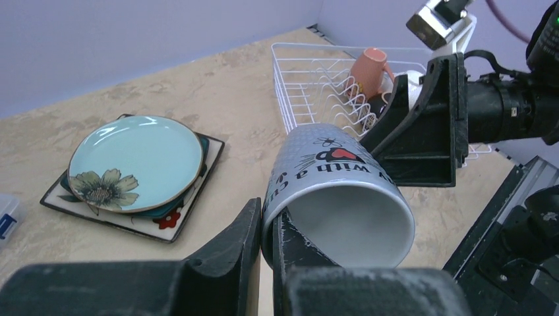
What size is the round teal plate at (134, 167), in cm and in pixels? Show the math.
Physical size ≈ 19.6 cm
Edge pixels: (69, 164), (202, 164)
Apparent size = 202 - 69 = 133 px
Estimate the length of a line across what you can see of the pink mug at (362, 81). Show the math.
Physical size ≈ 11.4 cm
Edge pixels: (348, 96), (386, 58)
Apparent size = √((386 - 348)² + (96 - 58)²) = 54 px
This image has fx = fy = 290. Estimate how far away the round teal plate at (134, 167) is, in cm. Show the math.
Distance = focal length · physical size / apparent size = 290 · 19.6 / 133 = 42.7 cm
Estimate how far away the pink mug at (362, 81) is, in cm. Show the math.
Distance = focal length · physical size / apparent size = 290 · 11.4 / 54 = 61.2 cm
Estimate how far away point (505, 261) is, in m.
0.472
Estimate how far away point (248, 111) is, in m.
0.627
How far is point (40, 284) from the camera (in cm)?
3.2
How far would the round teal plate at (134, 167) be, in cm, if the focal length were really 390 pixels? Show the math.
Distance = focal length · physical size / apparent size = 390 · 19.6 / 133 = 57.5 cm
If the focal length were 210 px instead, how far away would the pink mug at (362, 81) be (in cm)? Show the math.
Distance = focal length · physical size / apparent size = 210 · 11.4 / 54 = 44.3 cm
